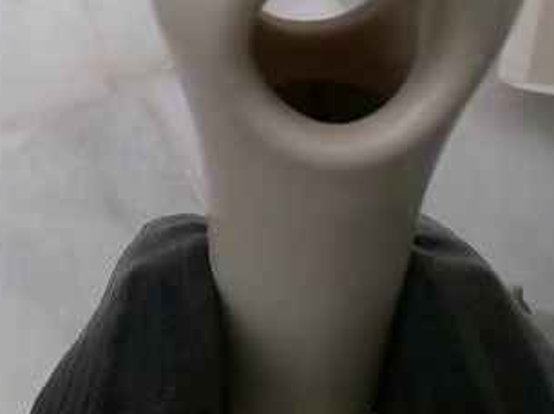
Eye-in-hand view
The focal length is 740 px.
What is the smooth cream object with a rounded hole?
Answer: It looks like a handle with a hole for hanging it up.
From where this photo was taken, how far away is the spot at pixel (362, 277)?
Answer: The spot at pixel (362, 277) sits about 71 millimeters away.
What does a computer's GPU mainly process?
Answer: Graphics and images
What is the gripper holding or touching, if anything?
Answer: Seemingly a smooth cream handle
which one closer to camera, the spot located at (334, 37) or the spot at pixel (100, 125)?
Answer: That would be the spot located at (334, 37).
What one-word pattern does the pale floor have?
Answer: Marbled
closer to camera: the spot at pixel (524, 187) or the spot at pixel (207, 324)?
Answer: The spot at pixel (207, 324), by the look of it.
How far back from the lens is the spot at pixel (382, 348)?
Answer: The spot at pixel (382, 348) sits about 80 millimeters away.
